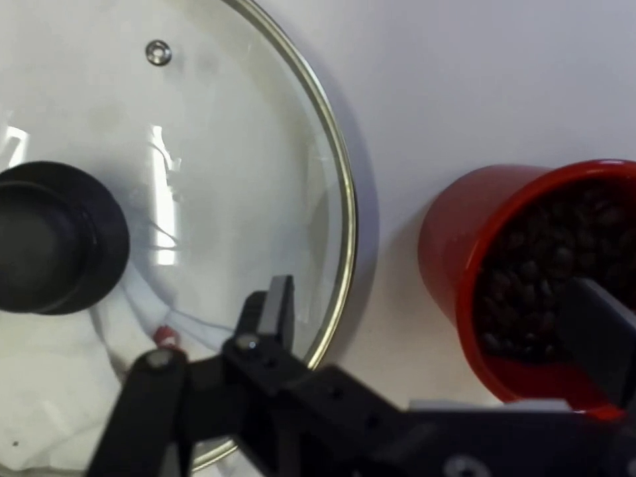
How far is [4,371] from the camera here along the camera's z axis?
229 mm

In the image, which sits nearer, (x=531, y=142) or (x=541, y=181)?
(x=541, y=181)

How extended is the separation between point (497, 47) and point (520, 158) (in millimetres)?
52

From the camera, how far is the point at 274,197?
0.755ft

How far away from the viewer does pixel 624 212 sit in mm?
177

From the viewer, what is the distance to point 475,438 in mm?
85

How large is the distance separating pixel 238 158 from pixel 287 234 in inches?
1.66

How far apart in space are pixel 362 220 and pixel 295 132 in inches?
2.06

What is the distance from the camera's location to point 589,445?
87 millimetres

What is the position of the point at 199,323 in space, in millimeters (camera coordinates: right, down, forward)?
(-57, 41, 238)

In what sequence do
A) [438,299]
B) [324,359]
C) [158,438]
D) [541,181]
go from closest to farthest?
[158,438], [541,181], [438,299], [324,359]

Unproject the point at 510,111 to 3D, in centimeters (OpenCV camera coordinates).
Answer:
(9.0, -6.0, 22.6)

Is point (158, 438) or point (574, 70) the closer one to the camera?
point (158, 438)

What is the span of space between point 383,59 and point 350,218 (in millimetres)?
74

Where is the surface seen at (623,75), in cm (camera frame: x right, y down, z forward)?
(14.3, -7.7, 22.4)

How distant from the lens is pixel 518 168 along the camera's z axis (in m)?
0.20

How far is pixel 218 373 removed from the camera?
0.11 m

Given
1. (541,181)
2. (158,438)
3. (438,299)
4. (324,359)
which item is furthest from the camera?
(324,359)

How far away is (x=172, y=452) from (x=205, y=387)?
0.03 m

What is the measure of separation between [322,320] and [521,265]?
9.8 cm

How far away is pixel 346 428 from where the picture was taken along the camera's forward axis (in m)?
0.08

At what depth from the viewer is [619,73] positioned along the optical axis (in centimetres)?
22.3
